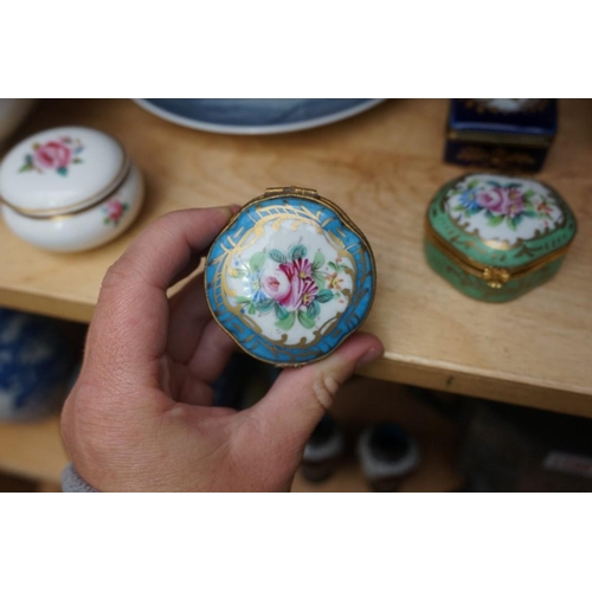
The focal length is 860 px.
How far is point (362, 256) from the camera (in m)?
0.311
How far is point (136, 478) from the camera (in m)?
0.311
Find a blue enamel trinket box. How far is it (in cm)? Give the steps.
Location: (290, 277)
Edge pixels: (276, 365), (304, 190)
Size in the image = sqrt((304 - 276)^2 + (365 - 190)^2) = 177 px
True size: about 6.4 cm
Depth = focal length * true size / size in the image = 860 * 6.4 / 177 = 31.1 cm
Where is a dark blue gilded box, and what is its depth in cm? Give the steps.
Location: (501, 133)
Edge pixels: (446, 135), (555, 129)
Size in the image = sqrt((555 - 446)^2 + (135 - 129)^2) = 109 px
True size: about 4.7 cm
Depth = focal length * true size / size in the image = 860 * 4.7 / 109 = 37.1 cm
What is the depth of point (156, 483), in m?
0.311
